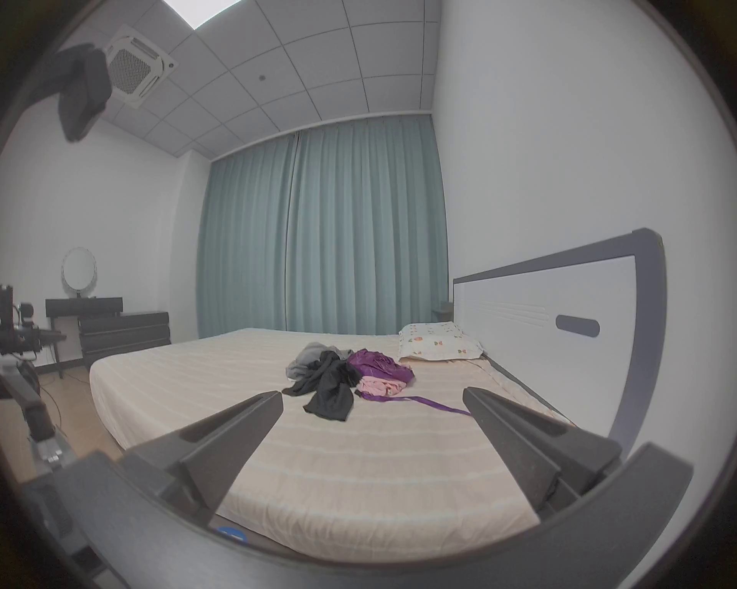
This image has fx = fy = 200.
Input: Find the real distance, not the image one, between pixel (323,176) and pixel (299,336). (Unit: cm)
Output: Straight-line distance, pixel (323,176) to pixel (299,336): 174.3 cm.
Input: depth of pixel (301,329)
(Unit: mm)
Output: The range from the camera to pixel (301,329) is 2078 mm.
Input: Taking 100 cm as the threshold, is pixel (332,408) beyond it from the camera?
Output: No.
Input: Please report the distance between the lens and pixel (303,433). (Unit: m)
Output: Relative to the camera, pixel (303,433) sits at a depth of 0.429 m.
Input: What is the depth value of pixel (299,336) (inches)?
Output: The camera is separated from pixel (299,336) by 61.0 in.
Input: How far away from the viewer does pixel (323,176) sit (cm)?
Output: Seen from the camera, pixel (323,176) lies at a depth of 202.4 cm.
